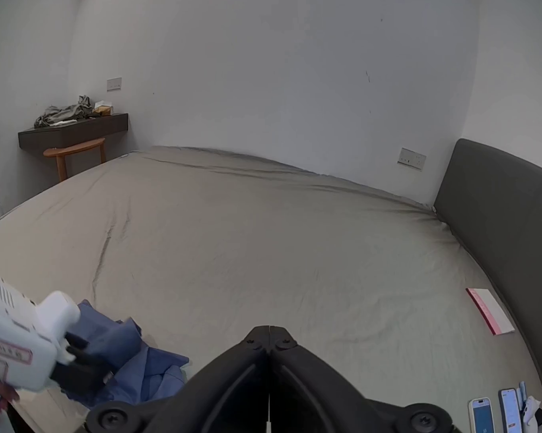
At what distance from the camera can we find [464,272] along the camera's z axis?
64.4 cm

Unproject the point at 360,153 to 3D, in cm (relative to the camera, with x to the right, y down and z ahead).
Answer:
(53.2, -38.4, 125.0)

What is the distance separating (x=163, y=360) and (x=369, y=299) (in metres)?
0.458

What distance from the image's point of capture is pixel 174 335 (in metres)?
0.337

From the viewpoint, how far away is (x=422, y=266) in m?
0.645

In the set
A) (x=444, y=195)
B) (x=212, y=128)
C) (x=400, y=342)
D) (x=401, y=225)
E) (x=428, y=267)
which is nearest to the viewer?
(x=400, y=342)

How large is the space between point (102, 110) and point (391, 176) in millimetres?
2030

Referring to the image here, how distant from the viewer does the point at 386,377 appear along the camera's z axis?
0.307 meters

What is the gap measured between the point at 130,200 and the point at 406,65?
154.0 cm

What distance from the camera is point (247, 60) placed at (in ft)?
3.733

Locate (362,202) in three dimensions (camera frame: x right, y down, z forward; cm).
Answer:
(44.7, -7.2, 104.9)

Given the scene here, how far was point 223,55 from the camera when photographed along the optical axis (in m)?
1.143

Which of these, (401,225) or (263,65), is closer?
(401,225)

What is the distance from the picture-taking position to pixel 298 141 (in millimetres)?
1301

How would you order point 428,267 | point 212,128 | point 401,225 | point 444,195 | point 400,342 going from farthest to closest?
point 212,128
point 444,195
point 401,225
point 428,267
point 400,342

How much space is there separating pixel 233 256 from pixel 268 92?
1059mm

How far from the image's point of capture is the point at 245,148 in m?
1.384

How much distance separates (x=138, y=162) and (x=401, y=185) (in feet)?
5.159

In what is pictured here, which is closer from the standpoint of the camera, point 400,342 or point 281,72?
point 400,342

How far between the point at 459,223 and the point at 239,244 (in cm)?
111.4

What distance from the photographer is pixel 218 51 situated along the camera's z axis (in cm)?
113.6

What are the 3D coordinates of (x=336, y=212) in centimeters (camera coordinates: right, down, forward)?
(26.5, -1.7, 88.8)
